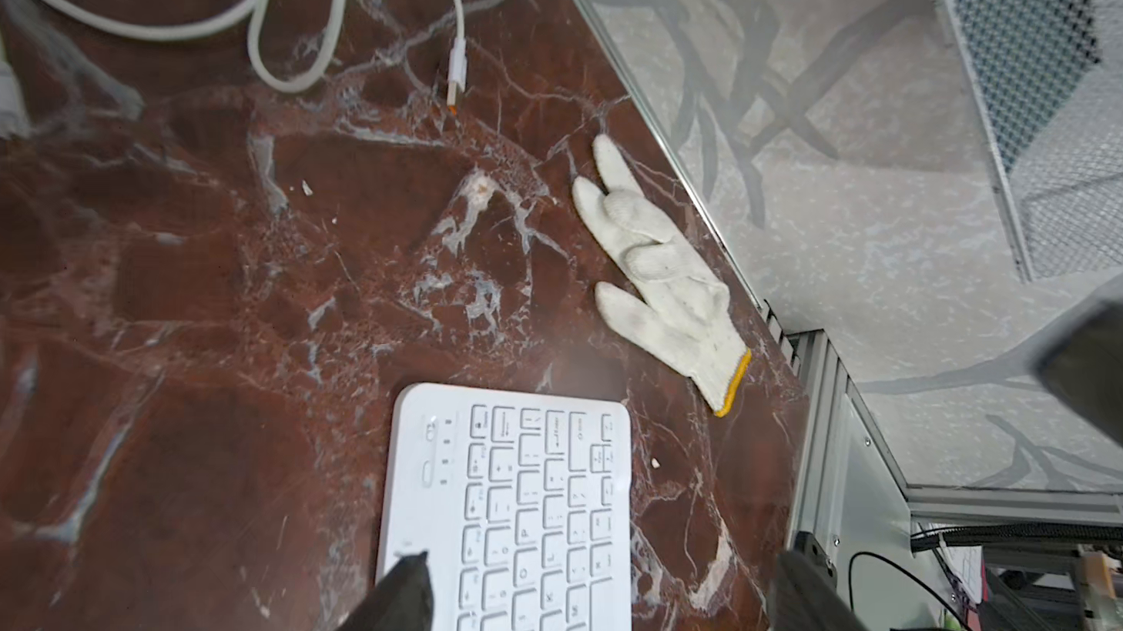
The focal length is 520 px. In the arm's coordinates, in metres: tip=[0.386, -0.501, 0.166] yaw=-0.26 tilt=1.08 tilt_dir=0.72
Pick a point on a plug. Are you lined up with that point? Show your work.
Plug: pixel (10, 126)
Going straight down, the gripper lands at: (311, 535)
Error right in the image ≈ -0.106 m
Error up in the image ≈ 0.112 m
Image right, in the arm's axes = (cos(yaw), sin(yaw)) = (cos(-0.26), sin(-0.26)) = (0.966, -0.257)
Image up, in the arm's axes = (-sin(yaw), cos(yaw)) = (0.257, 0.966)
Move = error right × image right + error up × image up = -0.106 × (0.966, -0.257) + 0.112 × (0.257, 0.966) = (-0.074, 0.135) m
New position = tip + move = (0.386, -0.501) + (-0.074, 0.135) = (0.312, -0.366) m
Distance to move = √((-0.074)² + 0.135²) = 0.154 m
Lined up (within 0.02 m)? 0.154 ≥ 0.02, so no
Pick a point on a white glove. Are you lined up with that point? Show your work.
White glove: pixel (677, 325)
Going straight down, the gripper lands at: (311, 535)
Error right in the image ≈ 0.224 m
Error up in the image ≈ 0.120 m
Image right, in the arm's axes = (cos(yaw), sin(yaw)) = (cos(-0.26), sin(-0.26)) = (0.966, -0.257)
Image up, in the arm's axes = (-sin(yaw), cos(yaw)) = (0.257, 0.966)
Move = error right × image right + error up × image up = 0.224 × (0.966, -0.257) + 0.120 × (0.257, 0.966) = (0.247, 0.058) m
New position = tip + move = (0.386, -0.501) + (0.247, 0.058) = (0.633, -0.443) m
Distance to move = √(0.247² + 0.058²) = 0.254 m
Lined up (within 0.02 m)? 0.254 ≥ 0.02, so no
